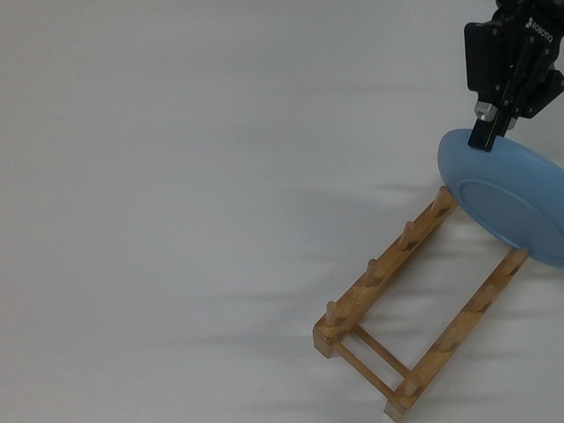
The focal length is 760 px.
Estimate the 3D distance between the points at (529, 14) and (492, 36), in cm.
5.0
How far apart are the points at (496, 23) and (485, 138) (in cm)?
9.6
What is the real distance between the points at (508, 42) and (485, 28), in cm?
3.2
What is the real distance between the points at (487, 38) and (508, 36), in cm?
2.9
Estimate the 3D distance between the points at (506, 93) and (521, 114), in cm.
3.7
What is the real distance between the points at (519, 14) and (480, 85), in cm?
6.8
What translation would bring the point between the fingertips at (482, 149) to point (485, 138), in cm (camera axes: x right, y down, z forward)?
0.1, -1.0, -1.0
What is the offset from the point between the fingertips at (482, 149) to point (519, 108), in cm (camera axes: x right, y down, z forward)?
3.2, -3.6, 0.3
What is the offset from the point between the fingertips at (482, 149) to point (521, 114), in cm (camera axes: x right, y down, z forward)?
3.7, -3.1, 1.5
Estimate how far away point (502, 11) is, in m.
0.647
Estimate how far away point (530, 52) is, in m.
0.646
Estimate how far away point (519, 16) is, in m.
0.640
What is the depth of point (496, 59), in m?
0.628
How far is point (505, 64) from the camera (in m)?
0.648
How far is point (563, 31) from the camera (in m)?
0.680
